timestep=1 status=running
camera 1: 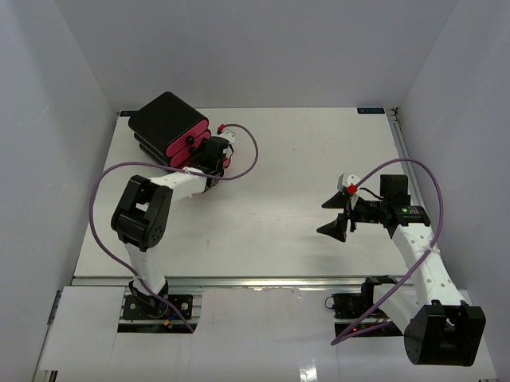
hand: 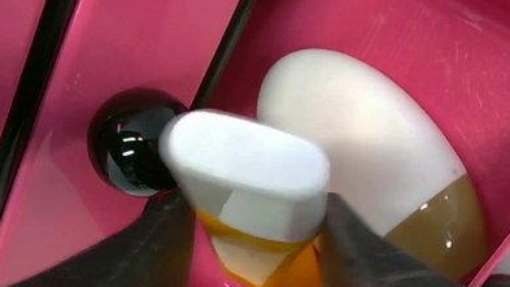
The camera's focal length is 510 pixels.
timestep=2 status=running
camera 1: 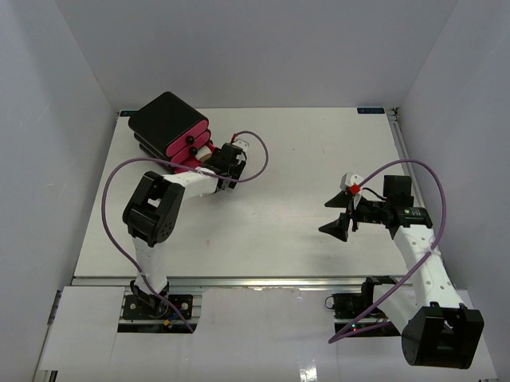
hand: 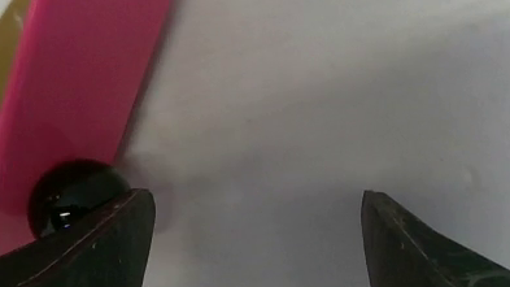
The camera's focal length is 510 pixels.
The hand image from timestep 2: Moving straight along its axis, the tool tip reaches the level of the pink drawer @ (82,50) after 1 in.
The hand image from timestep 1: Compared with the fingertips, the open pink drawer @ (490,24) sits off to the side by 3 in to the right.
